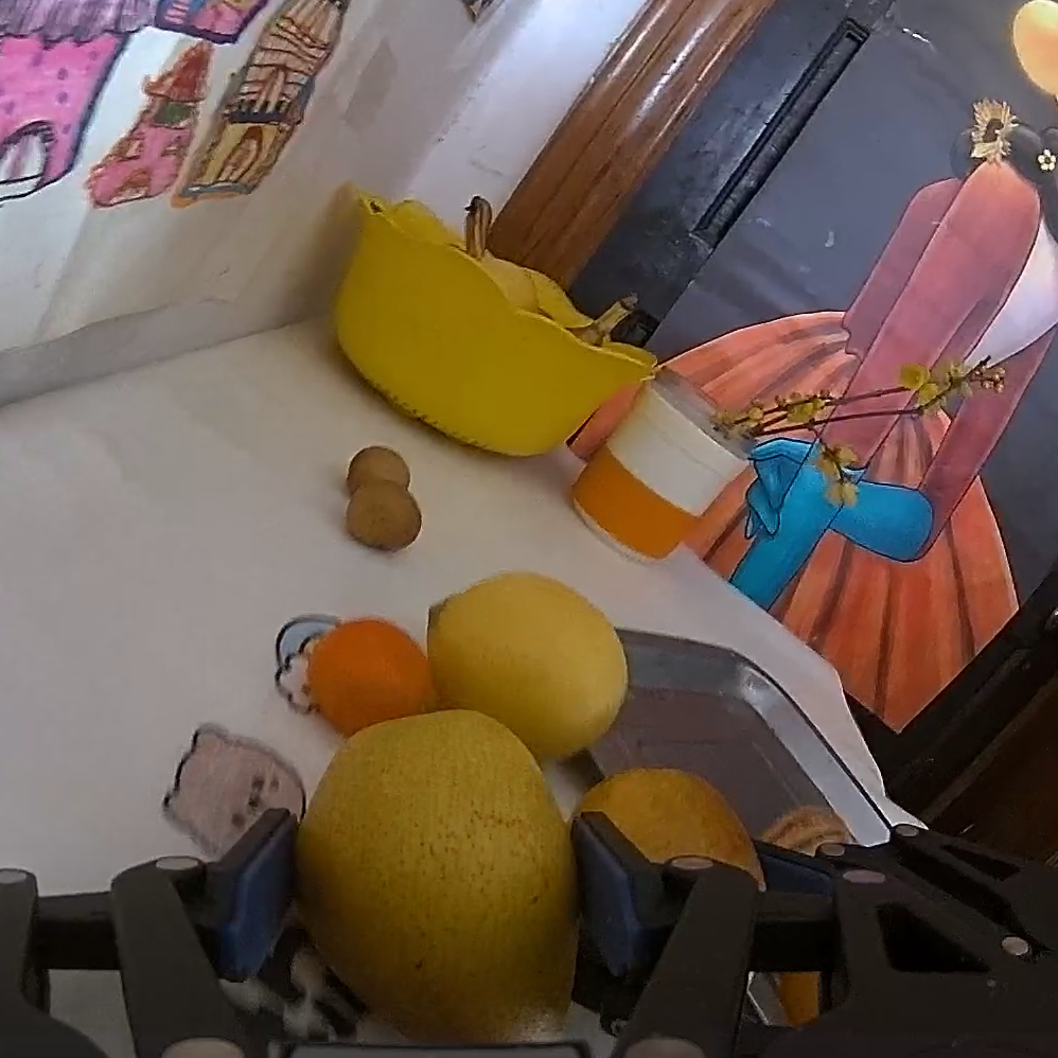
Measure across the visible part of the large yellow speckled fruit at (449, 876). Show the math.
Physical size ≈ 4.7 cm
Opposite edges: (300, 884), (574, 871)
Apparent size = √((574 − 300)² + (884 − 871)²) = 274 px
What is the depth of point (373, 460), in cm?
31.6
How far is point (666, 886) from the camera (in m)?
0.10
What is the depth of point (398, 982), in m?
0.12
